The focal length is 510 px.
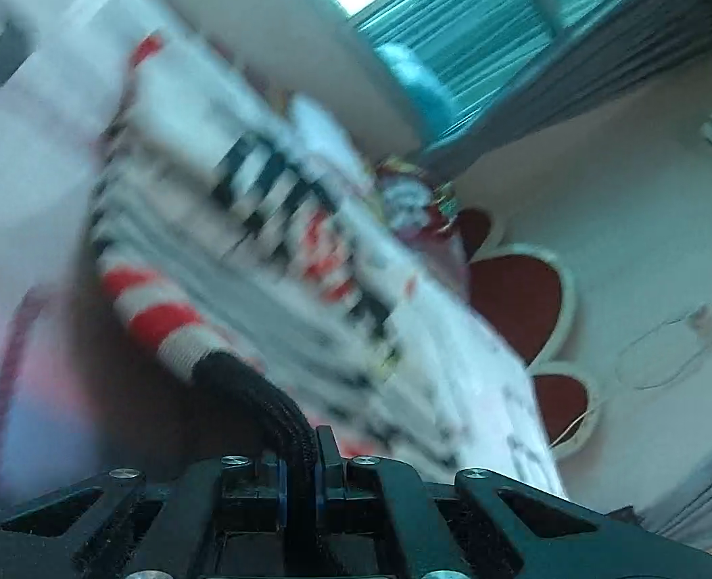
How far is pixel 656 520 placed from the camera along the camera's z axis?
57.71 inches

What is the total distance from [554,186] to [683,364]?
3.848 feet

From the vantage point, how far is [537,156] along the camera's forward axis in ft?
8.26

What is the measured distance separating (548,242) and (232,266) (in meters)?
2.28

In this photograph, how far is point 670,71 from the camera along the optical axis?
224.8cm

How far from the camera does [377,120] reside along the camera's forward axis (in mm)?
2293

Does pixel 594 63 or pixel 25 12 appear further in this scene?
pixel 594 63

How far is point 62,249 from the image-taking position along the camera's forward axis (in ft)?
0.61

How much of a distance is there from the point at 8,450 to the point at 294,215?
36.3 cm

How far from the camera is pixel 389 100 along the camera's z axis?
7.374ft

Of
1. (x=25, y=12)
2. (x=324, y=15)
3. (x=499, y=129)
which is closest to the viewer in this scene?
(x=25, y=12)

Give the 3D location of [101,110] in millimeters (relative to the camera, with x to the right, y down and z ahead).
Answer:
(-151, -112, 263)

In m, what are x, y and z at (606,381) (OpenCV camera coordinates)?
(1.034, 0.357, 1.850)

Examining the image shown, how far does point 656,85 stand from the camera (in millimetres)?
2276

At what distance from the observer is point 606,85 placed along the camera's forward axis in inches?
87.70

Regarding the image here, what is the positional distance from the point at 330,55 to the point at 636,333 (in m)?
1.74

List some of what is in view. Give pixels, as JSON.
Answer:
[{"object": "black ribbed hem", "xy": [258, 393]}]
